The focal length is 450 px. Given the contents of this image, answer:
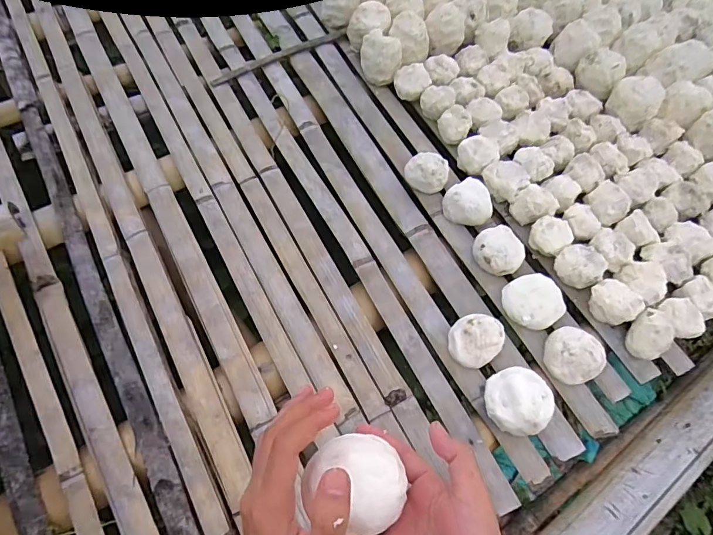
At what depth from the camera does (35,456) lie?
0.595 m

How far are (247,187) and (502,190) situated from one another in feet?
1.472

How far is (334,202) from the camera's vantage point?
797mm

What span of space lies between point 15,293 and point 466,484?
0.718m

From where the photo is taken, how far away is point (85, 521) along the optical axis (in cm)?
55.7

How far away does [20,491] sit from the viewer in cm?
56.8

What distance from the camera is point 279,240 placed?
760 mm

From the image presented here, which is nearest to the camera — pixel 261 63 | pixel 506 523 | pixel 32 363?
pixel 32 363

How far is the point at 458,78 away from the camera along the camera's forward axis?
0.889 metres

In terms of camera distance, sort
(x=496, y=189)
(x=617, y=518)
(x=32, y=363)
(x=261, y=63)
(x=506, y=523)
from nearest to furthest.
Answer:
(x=617, y=518) → (x=32, y=363) → (x=496, y=189) → (x=261, y=63) → (x=506, y=523)

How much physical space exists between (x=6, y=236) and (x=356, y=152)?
1.827 ft

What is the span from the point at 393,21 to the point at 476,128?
279mm

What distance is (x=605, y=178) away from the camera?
79.9 centimetres

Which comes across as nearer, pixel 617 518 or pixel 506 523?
pixel 617 518

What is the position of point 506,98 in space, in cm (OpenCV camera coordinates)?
(28.8, -32.5, 86.6)

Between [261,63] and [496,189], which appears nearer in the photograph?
[496,189]

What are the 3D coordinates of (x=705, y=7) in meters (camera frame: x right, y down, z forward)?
(0.756, -0.563, 0.977)

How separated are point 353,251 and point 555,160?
1.319 ft

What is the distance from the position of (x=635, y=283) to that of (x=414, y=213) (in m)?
0.360

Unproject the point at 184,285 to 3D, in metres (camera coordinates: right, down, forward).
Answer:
(-0.273, 0.029, 0.718)

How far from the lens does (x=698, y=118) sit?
834mm

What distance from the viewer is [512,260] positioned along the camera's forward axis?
709 millimetres
